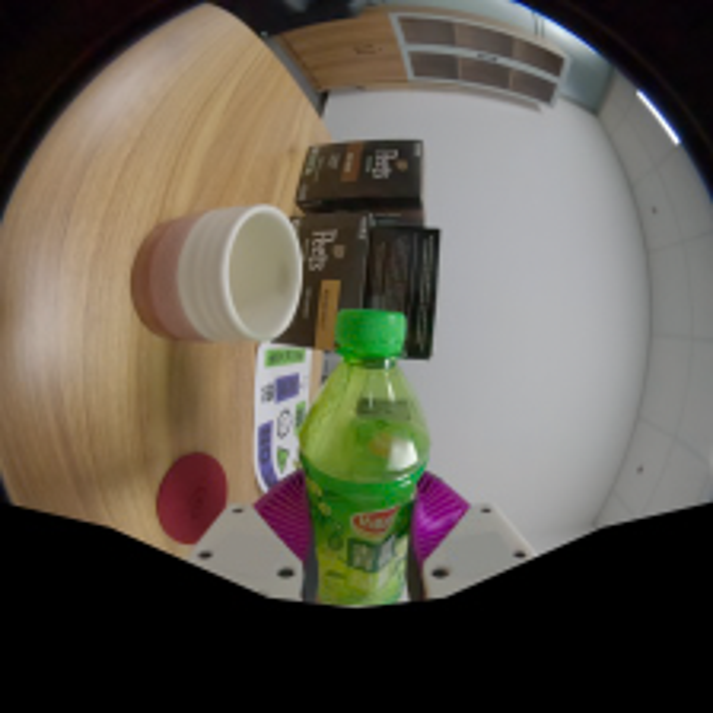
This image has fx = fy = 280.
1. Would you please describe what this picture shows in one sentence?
A gripper with purple fingers holds a green drink bottle beside a wooden table with a pink and white cup, dark Peet's boxes, a dark red round object and a white item with colourful markings, with cabinets in the background.
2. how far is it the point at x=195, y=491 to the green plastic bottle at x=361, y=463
0.180 m.
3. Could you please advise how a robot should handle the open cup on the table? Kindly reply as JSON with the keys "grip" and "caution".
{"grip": "Hold it gently but firmly around its outer sides", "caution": "Keep it upright in case there is anything inside, and avoid knocking it against other objects"}
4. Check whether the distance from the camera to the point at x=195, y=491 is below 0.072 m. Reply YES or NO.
NO.
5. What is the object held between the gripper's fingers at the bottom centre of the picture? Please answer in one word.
Bottle
